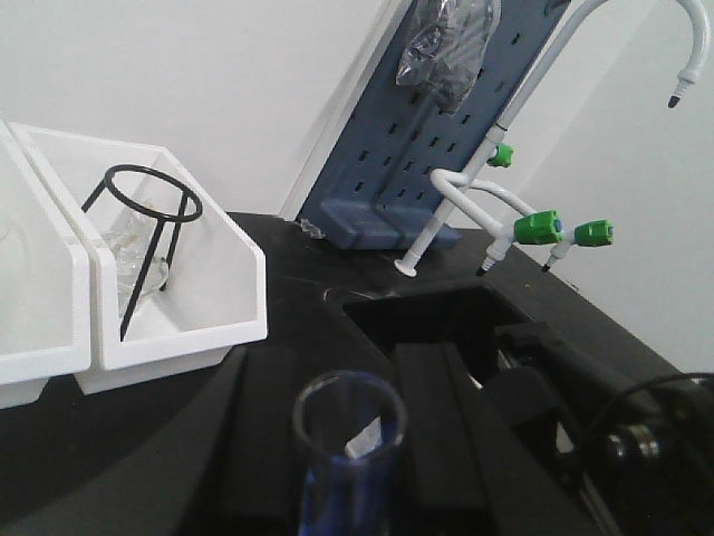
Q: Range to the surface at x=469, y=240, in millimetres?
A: roughly 1276 millimetres
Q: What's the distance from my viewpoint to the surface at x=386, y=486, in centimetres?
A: roughly 8.9 centimetres
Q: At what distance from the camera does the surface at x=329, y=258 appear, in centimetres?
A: roughly 83.2 centimetres
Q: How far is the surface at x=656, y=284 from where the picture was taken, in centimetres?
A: roughly 121.9 centimetres
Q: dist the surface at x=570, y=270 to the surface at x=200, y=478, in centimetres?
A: roughly 140.1 centimetres
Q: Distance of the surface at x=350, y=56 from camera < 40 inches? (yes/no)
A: yes
